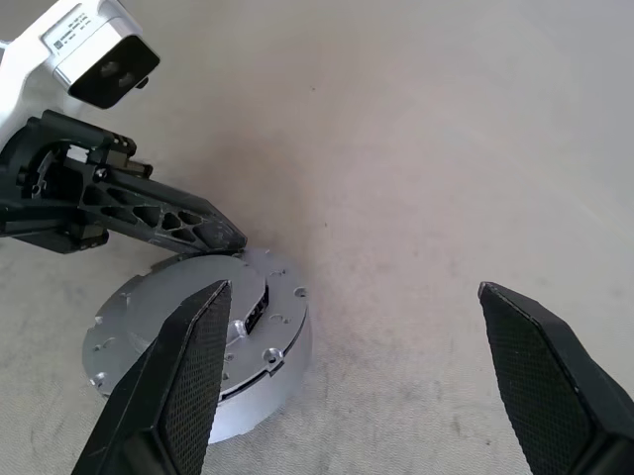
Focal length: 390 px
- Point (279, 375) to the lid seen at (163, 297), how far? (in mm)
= 55
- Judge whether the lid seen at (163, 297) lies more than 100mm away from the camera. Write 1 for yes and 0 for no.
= 1
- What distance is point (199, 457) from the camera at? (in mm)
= 74
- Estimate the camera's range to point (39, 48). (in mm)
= 145
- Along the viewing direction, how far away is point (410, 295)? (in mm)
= 206
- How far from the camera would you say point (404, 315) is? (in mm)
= 200
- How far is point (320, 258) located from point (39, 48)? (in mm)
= 155
